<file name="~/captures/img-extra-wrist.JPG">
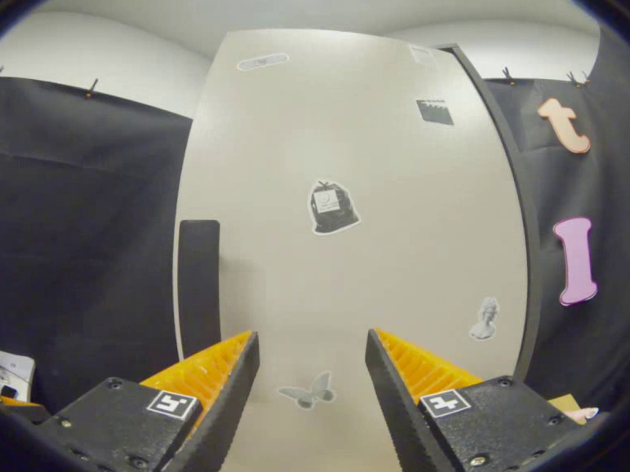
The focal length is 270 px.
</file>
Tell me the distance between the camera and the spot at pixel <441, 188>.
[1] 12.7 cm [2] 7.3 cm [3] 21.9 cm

3

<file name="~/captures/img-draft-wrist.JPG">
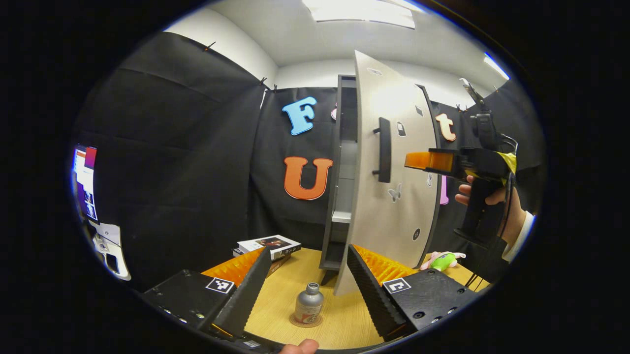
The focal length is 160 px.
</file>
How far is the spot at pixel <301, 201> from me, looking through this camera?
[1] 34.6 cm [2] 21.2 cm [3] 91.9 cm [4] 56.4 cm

3

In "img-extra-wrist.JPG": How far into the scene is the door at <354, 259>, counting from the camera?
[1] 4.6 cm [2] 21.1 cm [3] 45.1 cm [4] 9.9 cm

2

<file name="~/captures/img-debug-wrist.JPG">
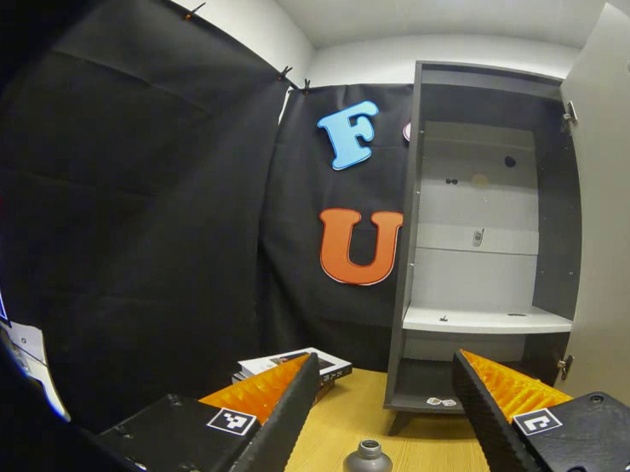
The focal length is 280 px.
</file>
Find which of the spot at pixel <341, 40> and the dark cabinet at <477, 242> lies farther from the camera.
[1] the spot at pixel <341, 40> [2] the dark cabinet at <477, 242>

1

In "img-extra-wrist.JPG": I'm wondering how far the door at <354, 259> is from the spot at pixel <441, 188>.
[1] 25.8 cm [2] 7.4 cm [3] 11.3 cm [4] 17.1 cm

3

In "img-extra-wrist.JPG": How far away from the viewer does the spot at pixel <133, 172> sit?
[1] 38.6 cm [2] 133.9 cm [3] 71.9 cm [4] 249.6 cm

3

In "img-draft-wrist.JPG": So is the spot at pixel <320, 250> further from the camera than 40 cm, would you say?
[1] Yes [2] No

1

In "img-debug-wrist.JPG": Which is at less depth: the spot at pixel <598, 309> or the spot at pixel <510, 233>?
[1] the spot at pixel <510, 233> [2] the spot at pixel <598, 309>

2

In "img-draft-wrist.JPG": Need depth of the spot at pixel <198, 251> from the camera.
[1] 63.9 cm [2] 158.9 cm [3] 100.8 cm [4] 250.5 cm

1

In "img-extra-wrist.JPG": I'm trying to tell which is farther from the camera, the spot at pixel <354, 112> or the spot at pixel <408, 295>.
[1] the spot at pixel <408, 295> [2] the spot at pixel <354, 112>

2

